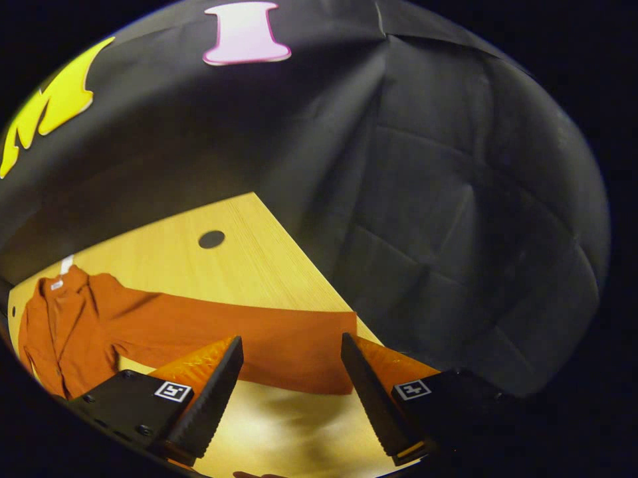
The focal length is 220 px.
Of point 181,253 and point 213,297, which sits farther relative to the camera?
point 181,253

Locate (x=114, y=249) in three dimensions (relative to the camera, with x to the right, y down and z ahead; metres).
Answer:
(-0.466, 0.023, 0.322)

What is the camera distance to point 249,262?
0.337 metres

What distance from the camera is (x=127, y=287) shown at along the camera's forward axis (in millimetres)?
256

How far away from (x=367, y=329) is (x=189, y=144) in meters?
0.489

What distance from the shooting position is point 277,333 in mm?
238

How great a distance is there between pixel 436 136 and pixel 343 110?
10.32 inches

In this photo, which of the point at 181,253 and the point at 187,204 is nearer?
the point at 181,253

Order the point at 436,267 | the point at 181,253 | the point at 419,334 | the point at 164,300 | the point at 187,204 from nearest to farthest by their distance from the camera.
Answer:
the point at 164,300
the point at 181,253
the point at 187,204
the point at 436,267
the point at 419,334

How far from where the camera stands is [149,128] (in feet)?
0.822

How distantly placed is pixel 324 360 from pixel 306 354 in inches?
0.92

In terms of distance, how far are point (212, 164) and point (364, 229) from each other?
51.6 centimetres

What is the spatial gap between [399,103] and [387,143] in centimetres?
15.0

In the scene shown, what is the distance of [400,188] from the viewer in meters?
0.568

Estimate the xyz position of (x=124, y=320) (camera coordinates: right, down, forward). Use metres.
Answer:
(-0.299, 0.147, 0.204)

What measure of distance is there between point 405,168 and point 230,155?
454 millimetres

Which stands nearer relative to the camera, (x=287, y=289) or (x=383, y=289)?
(x=287, y=289)

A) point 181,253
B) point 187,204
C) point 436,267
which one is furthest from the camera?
point 436,267

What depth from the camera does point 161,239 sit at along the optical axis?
36.7cm

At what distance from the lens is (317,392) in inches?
7.11

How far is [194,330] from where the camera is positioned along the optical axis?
0.225 meters

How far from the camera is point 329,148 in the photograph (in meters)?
0.562

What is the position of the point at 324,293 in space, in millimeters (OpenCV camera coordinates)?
(9, 88, 297)
